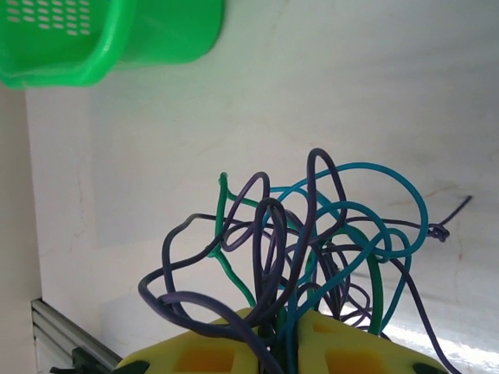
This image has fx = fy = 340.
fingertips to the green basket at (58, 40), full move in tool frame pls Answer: Left 8.9 in, then up 2.7 in, then forward 12.3 in.
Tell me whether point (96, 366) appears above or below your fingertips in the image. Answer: Below.
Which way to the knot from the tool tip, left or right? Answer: Right.
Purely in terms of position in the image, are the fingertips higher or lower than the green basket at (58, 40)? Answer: Lower.
